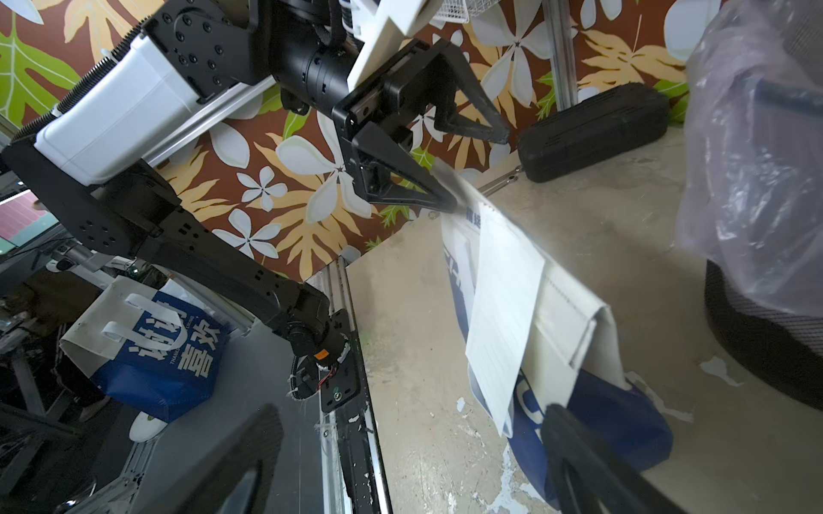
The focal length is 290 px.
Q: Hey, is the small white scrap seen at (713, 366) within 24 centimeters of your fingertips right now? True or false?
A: false
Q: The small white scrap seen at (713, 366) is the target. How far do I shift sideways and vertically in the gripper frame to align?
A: 30.9 centimeters to the right; 13.9 centimeters down
